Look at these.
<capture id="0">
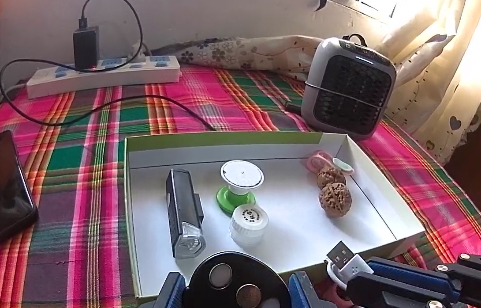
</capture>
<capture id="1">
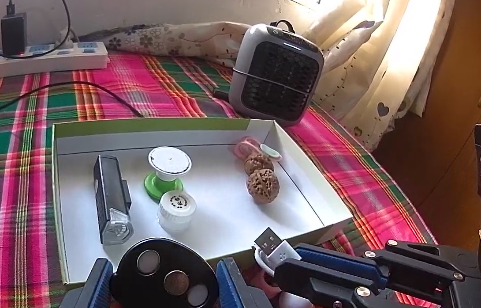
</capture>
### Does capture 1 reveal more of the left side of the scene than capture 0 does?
no

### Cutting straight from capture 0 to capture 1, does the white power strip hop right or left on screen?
left

